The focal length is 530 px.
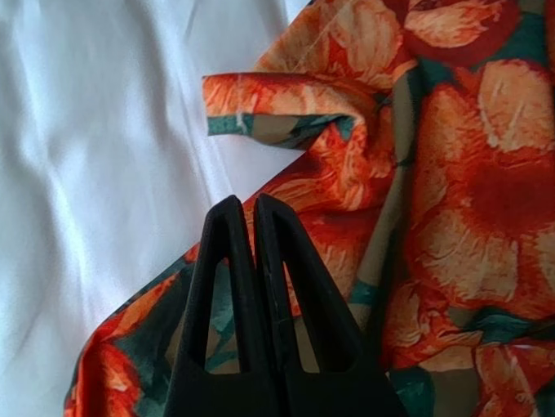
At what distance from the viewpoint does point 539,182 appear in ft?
0.733

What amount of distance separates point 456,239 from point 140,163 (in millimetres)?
135

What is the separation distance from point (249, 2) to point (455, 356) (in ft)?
0.644

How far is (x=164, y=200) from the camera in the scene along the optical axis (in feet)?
0.748

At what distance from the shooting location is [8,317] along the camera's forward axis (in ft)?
0.664

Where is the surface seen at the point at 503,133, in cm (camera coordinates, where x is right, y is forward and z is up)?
(8.9, 22.9, 3.0)

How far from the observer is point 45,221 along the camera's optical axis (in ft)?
0.690

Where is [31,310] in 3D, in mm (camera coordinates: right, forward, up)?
(-102, 206, -42)

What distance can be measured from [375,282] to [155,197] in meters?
0.098

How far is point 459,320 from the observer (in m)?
0.228

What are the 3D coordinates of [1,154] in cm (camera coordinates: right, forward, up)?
(-11.4, 20.6, 2.2)

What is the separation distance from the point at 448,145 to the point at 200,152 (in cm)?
10.4

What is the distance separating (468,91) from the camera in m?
0.233

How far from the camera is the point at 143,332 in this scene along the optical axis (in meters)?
0.196

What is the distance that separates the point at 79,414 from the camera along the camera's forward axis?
7.43 inches

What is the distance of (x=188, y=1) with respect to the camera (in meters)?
0.242

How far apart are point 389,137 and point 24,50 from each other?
157mm

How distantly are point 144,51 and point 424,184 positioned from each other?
13.3 cm
